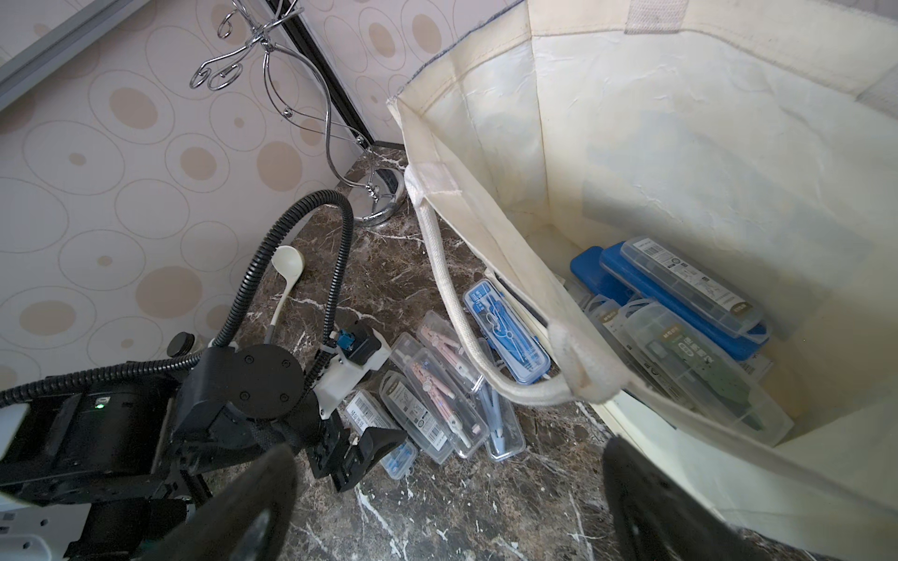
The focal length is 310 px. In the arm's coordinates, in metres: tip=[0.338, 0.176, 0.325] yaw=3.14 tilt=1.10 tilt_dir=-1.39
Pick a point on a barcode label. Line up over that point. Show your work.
Barcode label: pixel (416, 412)
Going straight down, the gripper lands at: (546, 497)
Error right in the picture ≈ -0.149 m
Error up in the picture ≈ 0.088 m
Picture right, in the arm's axes = (cos(yaw), sin(yaw)) = (cos(3.14), sin(3.14)) = (-1.000, 0.002)
Picture up, in the arm's axes = (-sin(yaw), cos(yaw)) = (-0.002, -1.000)
Move = error right × picture right + error up × picture up = -0.149 × (-1.000, 0.002) + 0.088 × (-0.002, -1.000) = (0.149, -0.088) m
New position = tip + move = (0.338, 0.176) + (0.149, -0.088) = (0.487, 0.088) m
Distance to move = √(0.149² + (-0.088)²) = 0.173 m
Already lined up (within 0.02 m)? 0.173 ≥ 0.02, so no
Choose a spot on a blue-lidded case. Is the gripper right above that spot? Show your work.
Blue-lidded case: pixel (525, 357)
Going straight down, the gripper lands at: (546, 497)
Error right in the picture ≈ 0.000 m
Error up in the picture ≈ 0.140 m
Picture right, in the arm's axes = (cos(yaw), sin(yaw)) = (cos(3.14), sin(3.14)) = (-1.000, 0.002)
Picture up, in the arm's axes = (-sin(yaw), cos(yaw)) = (-0.002, -1.000)
Move = error right × picture right + error up × picture up = 0.000 × (-1.000, 0.002) + 0.140 × (-0.002, -1.000) = (0.000, -0.140) m
New position = tip + move = (0.338, 0.176) + (0.000, -0.140) = (0.338, 0.036) m
Distance to move = √(0.000² + (-0.140)²) = 0.140 m
Lined up (within 0.02 m)? 0.140 ≥ 0.02, so no
